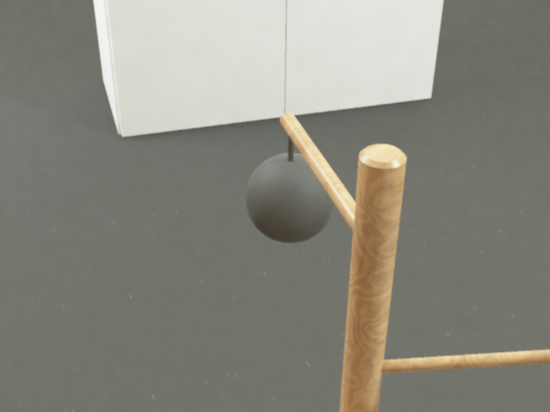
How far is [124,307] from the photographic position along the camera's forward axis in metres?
0.803

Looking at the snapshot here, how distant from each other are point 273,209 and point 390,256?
0.378 ft

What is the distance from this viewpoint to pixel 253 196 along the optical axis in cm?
45.1

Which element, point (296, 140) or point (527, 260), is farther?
point (527, 260)

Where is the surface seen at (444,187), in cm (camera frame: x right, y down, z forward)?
(22.8, -2.5, 101.7)

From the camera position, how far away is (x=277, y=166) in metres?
0.449

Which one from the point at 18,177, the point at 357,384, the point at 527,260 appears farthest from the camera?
the point at 18,177

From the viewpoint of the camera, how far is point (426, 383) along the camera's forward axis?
0.714 m

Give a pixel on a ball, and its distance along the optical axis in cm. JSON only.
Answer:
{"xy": [287, 200], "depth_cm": 44.0}

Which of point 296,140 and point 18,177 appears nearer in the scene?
point 296,140

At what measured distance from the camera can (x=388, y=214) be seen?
32.8cm

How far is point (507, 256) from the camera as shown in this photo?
88.6 centimetres

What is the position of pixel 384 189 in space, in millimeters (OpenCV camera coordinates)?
(46, -7, 321)

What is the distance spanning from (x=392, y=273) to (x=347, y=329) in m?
0.041

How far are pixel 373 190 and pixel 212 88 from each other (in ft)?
2.745

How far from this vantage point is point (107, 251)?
88.9cm

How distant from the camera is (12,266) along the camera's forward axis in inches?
33.97

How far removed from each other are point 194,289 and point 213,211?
158 mm
